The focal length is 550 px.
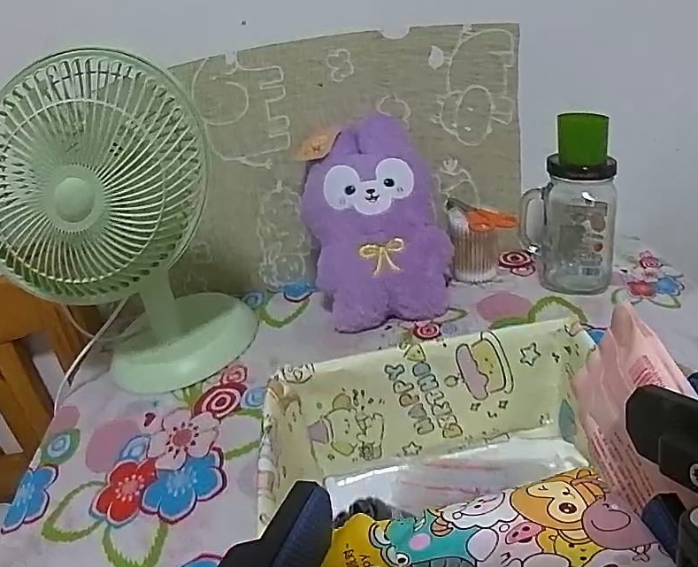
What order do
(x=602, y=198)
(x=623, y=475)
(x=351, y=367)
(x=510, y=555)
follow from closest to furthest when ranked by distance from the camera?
(x=510, y=555) < (x=623, y=475) < (x=351, y=367) < (x=602, y=198)

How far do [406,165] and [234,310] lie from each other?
9.46 inches

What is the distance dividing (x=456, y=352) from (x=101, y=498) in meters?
0.312

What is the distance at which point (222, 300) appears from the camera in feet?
2.043

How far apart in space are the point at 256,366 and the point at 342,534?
0.430m

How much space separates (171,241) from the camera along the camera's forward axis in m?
0.450

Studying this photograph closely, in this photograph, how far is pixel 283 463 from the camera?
27.7cm

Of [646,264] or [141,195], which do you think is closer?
[141,195]

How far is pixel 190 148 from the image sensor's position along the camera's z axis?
417mm

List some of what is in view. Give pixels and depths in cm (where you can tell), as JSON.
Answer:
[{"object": "pale yellow fabric basket", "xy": [407, 402], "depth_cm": 33.4}, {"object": "clear packet", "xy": [468, 482]}]

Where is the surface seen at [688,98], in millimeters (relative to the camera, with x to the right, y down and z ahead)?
(428, -262, 588)

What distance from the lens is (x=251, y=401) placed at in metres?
0.476

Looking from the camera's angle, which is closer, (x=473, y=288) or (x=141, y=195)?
(x=141, y=195)

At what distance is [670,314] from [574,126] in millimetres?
213

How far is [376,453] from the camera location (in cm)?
34.7

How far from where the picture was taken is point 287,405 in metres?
0.317

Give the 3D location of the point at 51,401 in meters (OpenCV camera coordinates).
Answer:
(-0.461, 0.156, 0.726)

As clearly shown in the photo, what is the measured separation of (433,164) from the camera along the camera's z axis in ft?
2.069
